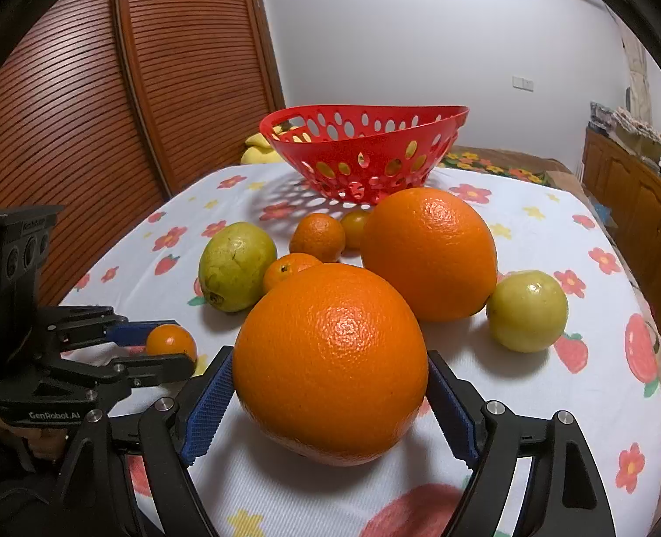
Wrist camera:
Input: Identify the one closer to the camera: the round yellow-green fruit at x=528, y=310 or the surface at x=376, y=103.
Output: the round yellow-green fruit at x=528, y=310
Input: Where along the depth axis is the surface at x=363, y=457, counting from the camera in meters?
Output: 0.077 m
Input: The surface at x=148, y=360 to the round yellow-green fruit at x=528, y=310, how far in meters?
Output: 0.207 m
